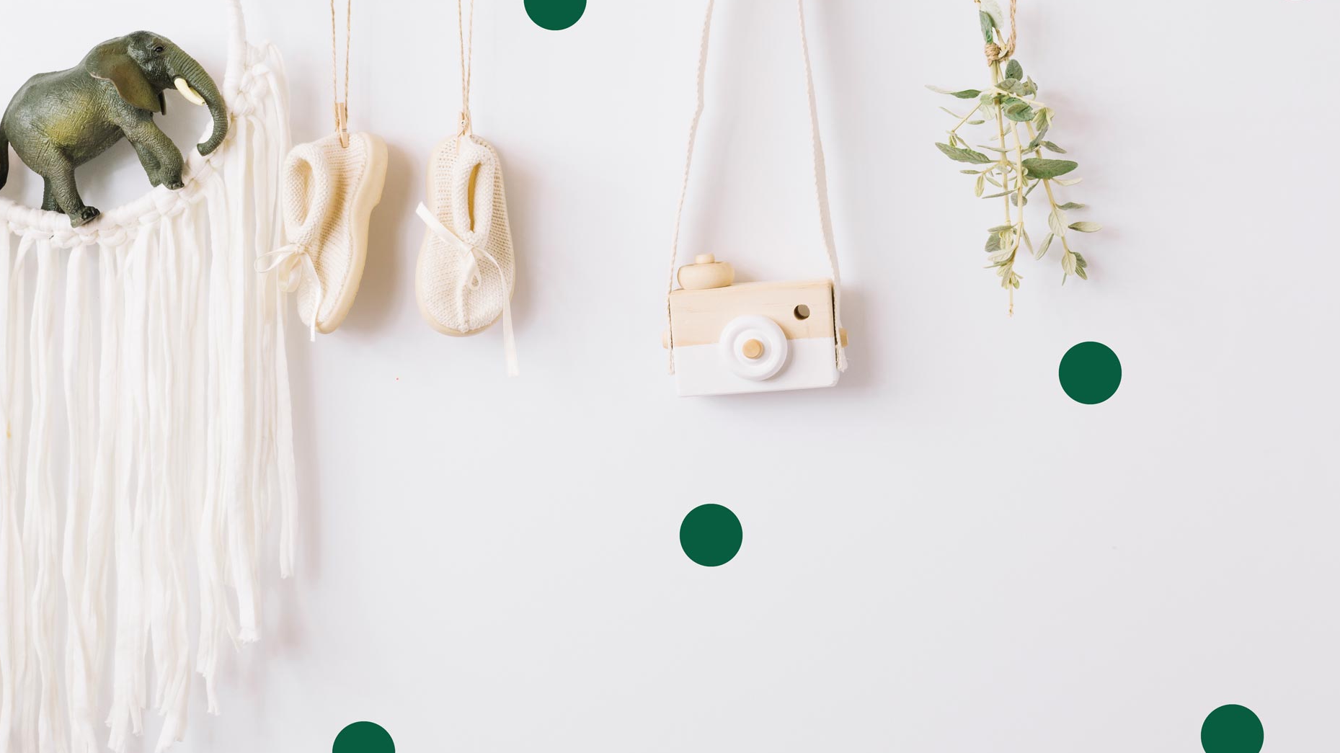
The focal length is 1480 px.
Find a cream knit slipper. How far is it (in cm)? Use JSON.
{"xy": [467, 243], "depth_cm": 81.8}
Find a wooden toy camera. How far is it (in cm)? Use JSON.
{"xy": [750, 333], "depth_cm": 80.8}
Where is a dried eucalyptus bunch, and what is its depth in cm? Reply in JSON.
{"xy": [1013, 161], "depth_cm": 83.5}
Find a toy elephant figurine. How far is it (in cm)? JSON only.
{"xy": [103, 117], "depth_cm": 82.4}
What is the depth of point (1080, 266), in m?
0.818
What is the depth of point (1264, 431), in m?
0.838
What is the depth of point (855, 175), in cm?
84.3
